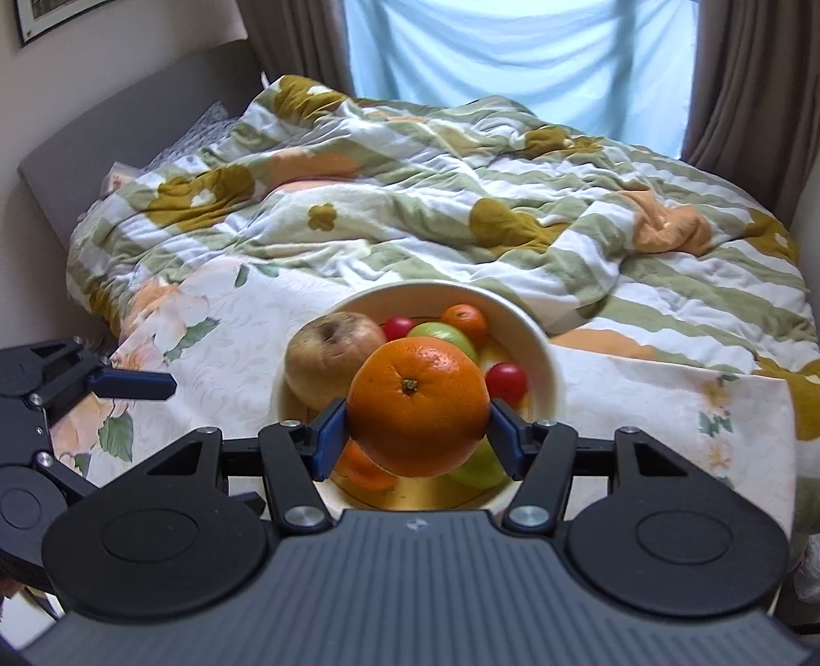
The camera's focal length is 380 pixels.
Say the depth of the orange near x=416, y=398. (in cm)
11.6

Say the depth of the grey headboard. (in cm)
92.4

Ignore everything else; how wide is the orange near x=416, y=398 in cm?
4.8

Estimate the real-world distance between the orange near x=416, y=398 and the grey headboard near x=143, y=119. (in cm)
140.7

